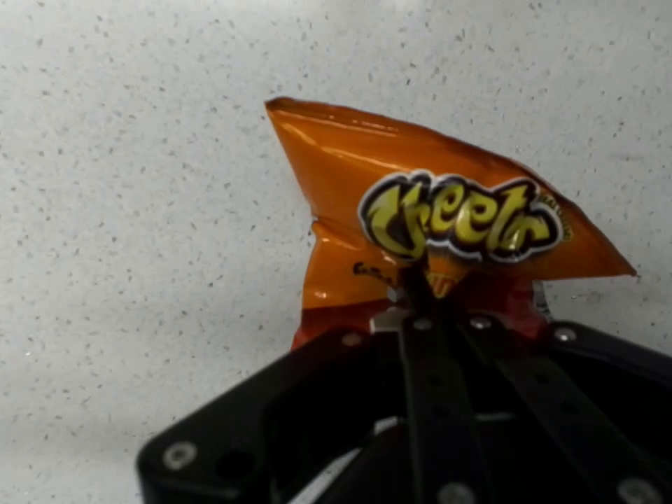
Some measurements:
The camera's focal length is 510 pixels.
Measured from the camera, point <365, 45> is 23.4 centimeters away.
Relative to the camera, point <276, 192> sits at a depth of 24.7 centimeters.
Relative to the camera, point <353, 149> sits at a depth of 14.4 centimeters.
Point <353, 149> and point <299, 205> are 10.7 centimeters apart.
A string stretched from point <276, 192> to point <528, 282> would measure 13.4 centimeters.
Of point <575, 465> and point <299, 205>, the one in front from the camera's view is point <575, 465>.
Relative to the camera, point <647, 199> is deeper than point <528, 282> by 10.4 centimeters.
